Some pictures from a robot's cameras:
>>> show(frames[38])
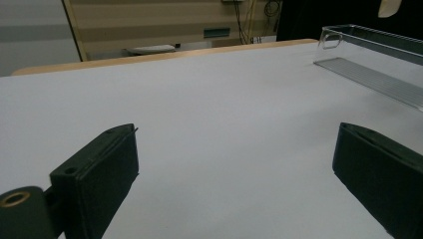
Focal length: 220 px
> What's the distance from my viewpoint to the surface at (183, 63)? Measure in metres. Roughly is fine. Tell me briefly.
It's roughly 0.43 m from the lens.
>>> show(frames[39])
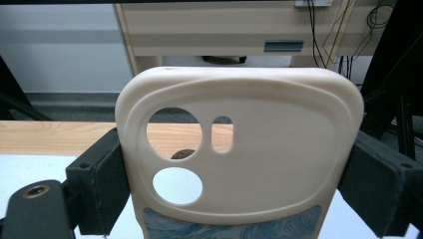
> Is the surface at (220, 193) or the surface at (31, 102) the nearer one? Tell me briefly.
Going with the surface at (220, 193).
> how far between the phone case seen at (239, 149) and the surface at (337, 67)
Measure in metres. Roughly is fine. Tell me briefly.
Around 1.54 m.
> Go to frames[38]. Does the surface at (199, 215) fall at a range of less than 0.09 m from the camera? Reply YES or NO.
NO
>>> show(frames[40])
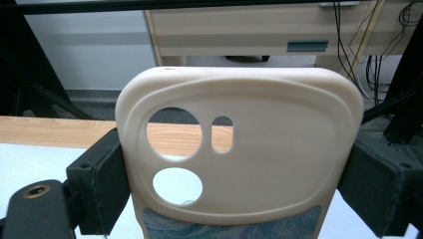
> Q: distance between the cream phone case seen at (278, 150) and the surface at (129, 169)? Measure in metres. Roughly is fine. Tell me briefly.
My estimate is 0.05 m.
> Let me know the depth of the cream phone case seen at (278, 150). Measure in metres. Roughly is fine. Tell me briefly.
I'd say 0.08 m.
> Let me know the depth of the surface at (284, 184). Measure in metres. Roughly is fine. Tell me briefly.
It's about 0.08 m away.
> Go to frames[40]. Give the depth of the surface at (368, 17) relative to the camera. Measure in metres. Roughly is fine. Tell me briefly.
1.08 m from the camera.
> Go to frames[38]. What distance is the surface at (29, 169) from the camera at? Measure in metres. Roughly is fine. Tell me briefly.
Approximately 0.20 m.
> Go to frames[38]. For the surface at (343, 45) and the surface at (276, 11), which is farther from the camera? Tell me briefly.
The surface at (276, 11), it's more distant.
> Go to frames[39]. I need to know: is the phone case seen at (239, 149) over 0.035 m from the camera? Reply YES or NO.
YES
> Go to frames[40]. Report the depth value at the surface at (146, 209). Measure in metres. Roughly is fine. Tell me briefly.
It's about 0.09 m away.
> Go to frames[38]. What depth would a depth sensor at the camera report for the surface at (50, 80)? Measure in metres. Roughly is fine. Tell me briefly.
The surface at (50, 80) sits about 0.34 m away.
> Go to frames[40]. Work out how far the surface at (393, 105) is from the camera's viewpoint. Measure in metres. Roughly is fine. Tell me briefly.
It's about 1.01 m away.
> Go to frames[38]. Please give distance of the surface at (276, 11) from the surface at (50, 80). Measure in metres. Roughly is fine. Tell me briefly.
1.75 m
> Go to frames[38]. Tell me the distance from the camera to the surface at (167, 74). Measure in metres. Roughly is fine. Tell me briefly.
About 0.38 m from the camera.
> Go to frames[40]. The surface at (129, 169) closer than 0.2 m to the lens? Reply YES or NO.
YES
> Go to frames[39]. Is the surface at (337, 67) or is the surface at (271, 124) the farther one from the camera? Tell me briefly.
The surface at (337, 67).
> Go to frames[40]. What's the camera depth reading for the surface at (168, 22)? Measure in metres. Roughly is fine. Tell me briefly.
Approximately 1.26 m.
